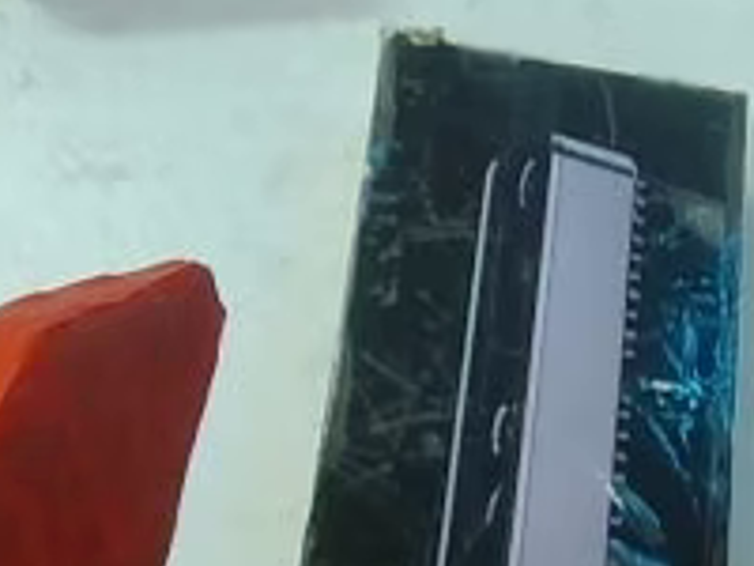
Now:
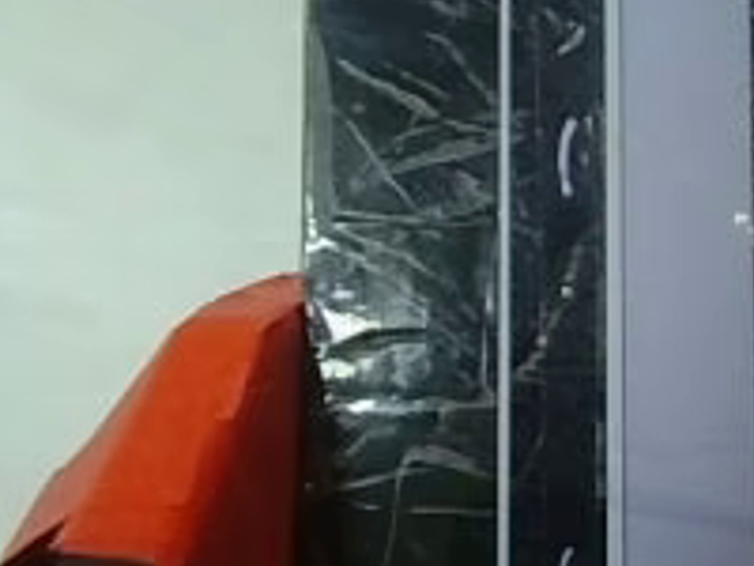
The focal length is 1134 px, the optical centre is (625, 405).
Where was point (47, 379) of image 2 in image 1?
out of view
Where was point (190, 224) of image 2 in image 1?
out of view
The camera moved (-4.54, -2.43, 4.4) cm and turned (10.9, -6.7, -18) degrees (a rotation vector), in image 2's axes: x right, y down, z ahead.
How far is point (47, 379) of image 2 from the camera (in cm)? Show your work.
Same point in image 1: out of view, so can't triangulate
Estimated depth ≈ 13.8 cm
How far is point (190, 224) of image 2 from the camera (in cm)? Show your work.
Same point in image 1: out of view, so can't triangulate
Estimated depth ≈ 15.1 cm
